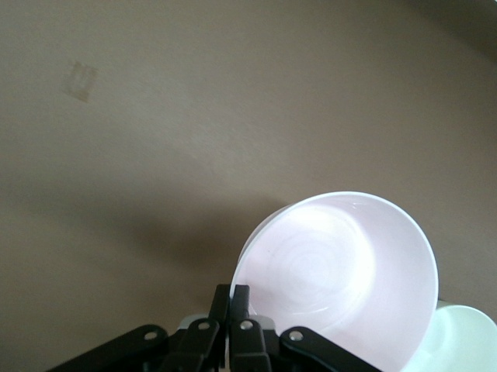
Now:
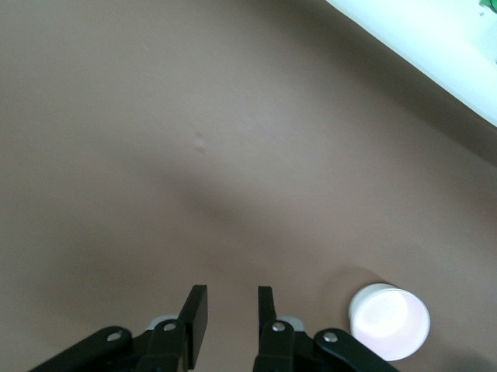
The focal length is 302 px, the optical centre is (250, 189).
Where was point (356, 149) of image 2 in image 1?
[358, 87]
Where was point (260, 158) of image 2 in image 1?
[197, 114]
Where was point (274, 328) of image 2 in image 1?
on the gripper
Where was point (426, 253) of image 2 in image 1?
[482, 249]
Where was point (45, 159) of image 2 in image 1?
out of view
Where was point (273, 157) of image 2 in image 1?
[221, 111]
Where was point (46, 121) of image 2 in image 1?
out of view
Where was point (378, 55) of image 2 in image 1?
out of view
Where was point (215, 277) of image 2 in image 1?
hidden
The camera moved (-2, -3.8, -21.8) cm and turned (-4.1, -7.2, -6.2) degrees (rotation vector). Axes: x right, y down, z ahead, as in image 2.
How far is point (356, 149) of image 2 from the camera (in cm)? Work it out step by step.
Same point in image 1: (358, 87)
Lens distortion: small
Corrected for the turn = (358, 87) rotated by (4.1, 7.2, 6.2) degrees = (420, 71)
Parallax in y = 71 - 149 = -78 px
Pixels from centre = 71 - 189 = -118 px
Depth = (focal length * move down - pixels from centre * move ahead) / parallax = (302 * (-3.8) - (-118) * (-21.8)) / (-78) = (-1147.6 - 2572.4) / (-78) = -3720 / (-78) = 47.7 cm
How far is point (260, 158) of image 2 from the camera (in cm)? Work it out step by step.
Same point in image 1: (197, 114)
Lens distortion: small
Corrected for the turn = (197, 114) rotated by (4.1, 7.2, 6.2) degrees = (244, 88)
Parallax in y = 88 - 158 = -70 px
Pixels from centre = 88 - 189 = -101 px
Depth = (focal length * move down - pixels from centre * move ahead) / parallax = (302 * (-3.8) - (-101) * (-21.8)) / (-70) = (-1147.6 - 2201.8) / (-70) = -3349.4 / (-70) = 47.8 cm
